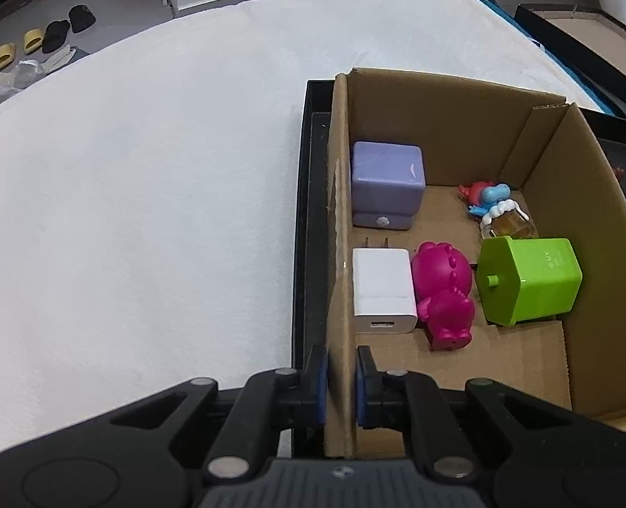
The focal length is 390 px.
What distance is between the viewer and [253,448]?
6.5 cm

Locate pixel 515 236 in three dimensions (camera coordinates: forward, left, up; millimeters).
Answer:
(234, -135, 13)

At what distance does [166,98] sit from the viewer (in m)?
0.34

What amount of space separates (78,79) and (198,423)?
457 millimetres

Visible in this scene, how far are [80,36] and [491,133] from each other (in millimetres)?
1727

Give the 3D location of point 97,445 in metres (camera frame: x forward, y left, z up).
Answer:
(0.060, 0.043, -0.036)

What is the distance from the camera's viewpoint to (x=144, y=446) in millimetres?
62

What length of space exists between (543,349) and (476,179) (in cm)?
13.2

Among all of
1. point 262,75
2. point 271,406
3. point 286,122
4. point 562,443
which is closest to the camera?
point 562,443

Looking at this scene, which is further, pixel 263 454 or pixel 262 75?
pixel 262 75

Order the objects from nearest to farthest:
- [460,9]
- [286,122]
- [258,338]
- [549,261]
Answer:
[549,261] → [258,338] → [286,122] → [460,9]

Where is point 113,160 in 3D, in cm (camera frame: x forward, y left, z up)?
(30.2, 17.7, 8.2)

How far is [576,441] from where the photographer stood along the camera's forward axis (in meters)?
0.06

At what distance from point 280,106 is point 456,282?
22.3cm

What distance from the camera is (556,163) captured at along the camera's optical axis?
0.719 ft

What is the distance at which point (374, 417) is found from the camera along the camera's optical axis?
0.10 m

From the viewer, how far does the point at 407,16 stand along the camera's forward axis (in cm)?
41.6

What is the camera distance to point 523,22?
47.4 cm

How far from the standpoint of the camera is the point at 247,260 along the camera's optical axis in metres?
0.26

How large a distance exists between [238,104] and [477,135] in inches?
8.31

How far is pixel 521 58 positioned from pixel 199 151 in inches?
15.25

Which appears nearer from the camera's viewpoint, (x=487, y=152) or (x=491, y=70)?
(x=487, y=152)

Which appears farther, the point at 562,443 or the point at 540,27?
the point at 540,27
